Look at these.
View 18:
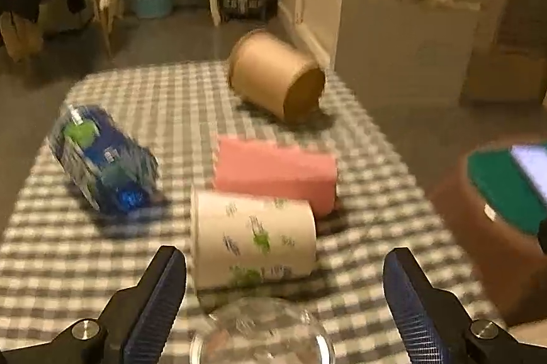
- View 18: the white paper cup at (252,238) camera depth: 0.241 m.
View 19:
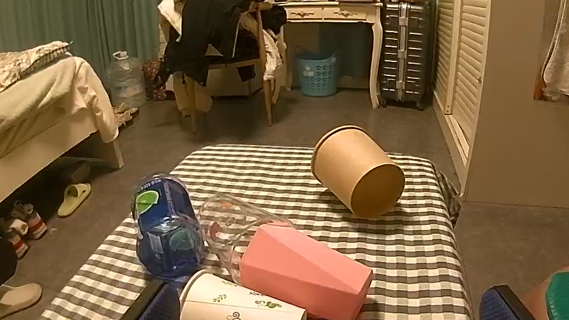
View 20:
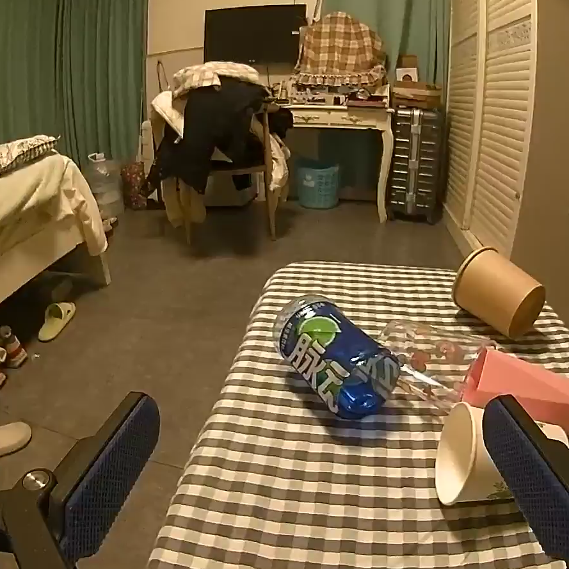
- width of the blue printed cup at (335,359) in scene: 0.063 m.
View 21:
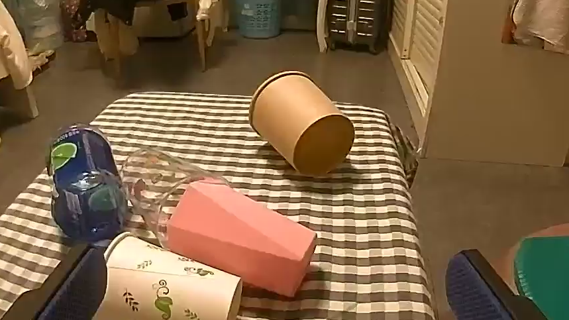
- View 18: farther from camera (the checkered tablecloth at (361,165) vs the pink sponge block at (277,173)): The checkered tablecloth.
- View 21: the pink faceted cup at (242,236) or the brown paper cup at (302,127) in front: The pink faceted cup.
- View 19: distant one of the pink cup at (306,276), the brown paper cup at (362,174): The brown paper cup.
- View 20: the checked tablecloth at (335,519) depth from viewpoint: 0.230 m.
